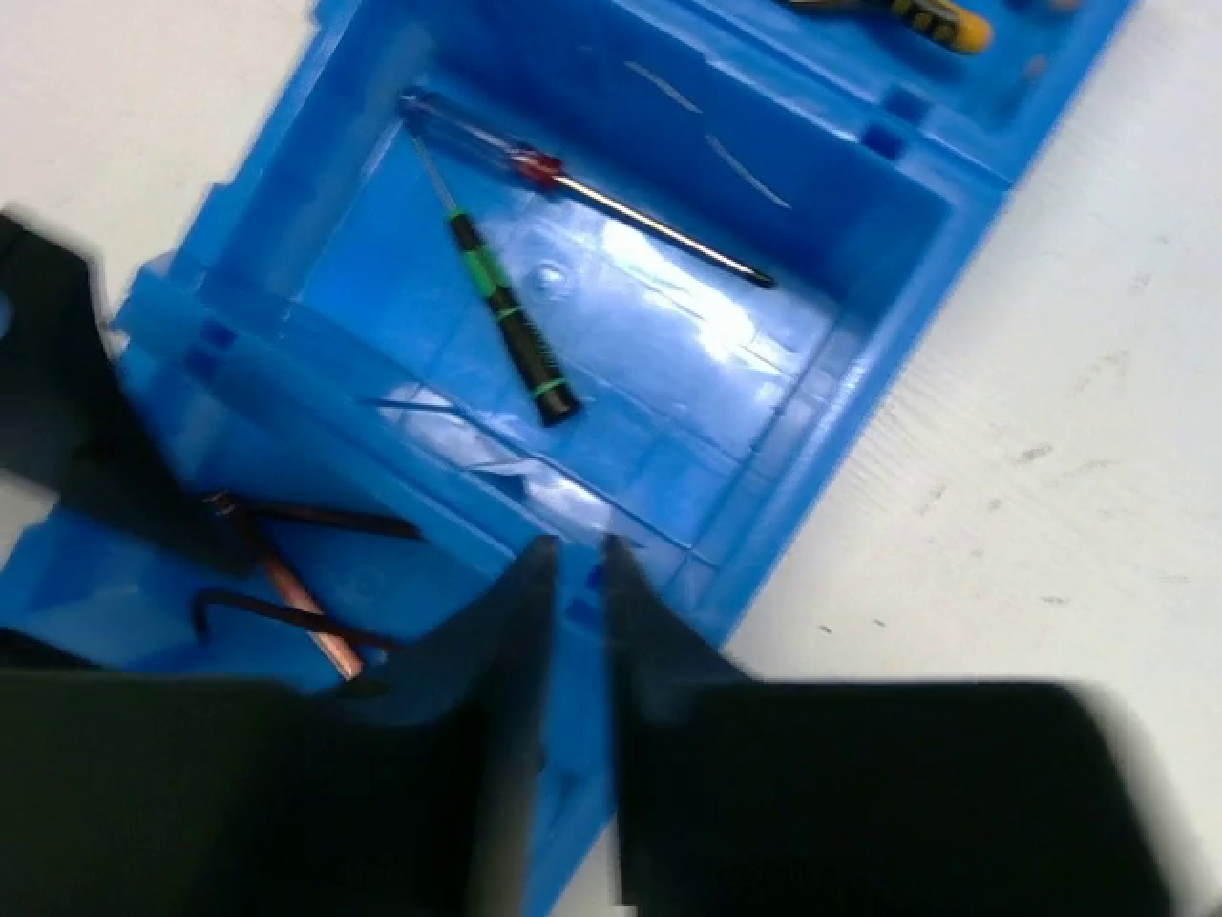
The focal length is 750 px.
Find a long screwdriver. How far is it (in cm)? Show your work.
Pixel: (434, 115)
Opposite edges: (401, 100), (772, 286)
Size in the image = sqrt((772 - 401)**2 + (286 - 100)**2) = 415 px
Real size ~ 17.4 cm
Distance from the camera = focal length * real size / size in the image = 750 * 17.4 / 415 = 31.4 cm
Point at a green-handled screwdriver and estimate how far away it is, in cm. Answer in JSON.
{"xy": [548, 390], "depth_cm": 30.2}
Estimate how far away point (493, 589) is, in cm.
11.0
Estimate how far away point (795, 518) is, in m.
0.20
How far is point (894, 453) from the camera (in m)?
0.30
